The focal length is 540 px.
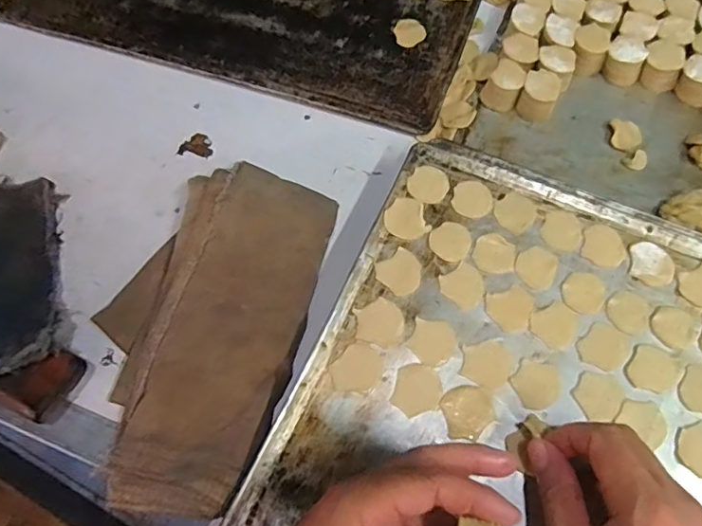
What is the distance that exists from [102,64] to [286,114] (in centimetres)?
18.2

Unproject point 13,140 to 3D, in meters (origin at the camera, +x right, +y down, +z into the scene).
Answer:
(-0.295, -0.110, 0.517)

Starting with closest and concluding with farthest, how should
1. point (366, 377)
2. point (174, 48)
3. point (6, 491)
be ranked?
point (366, 377), point (174, 48), point (6, 491)

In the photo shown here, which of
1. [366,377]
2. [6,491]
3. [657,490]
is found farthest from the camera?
[6,491]

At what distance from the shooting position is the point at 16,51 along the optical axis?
548 mm

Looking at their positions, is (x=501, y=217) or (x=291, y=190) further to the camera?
(x=291, y=190)

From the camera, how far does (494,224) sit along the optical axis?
39.7 cm

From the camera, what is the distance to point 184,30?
21.39 inches

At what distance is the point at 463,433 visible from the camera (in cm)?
34.6

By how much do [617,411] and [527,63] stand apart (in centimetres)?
30.3

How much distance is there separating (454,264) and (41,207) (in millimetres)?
341

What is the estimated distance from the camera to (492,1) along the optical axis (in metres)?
0.525

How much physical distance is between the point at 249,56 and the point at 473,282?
0.314m

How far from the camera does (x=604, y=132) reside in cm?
46.3

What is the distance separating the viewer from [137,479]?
0.372 metres

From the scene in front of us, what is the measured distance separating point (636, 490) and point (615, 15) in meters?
0.422

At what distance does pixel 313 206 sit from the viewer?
0.440m

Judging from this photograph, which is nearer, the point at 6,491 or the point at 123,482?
the point at 123,482

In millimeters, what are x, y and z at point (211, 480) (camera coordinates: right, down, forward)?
(-83, 132, 350)

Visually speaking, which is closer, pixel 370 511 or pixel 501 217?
pixel 370 511

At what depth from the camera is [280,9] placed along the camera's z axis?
54.9cm

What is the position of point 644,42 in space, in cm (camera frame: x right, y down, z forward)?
(26.7, -20.1, 45.8)

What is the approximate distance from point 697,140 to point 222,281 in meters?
0.417
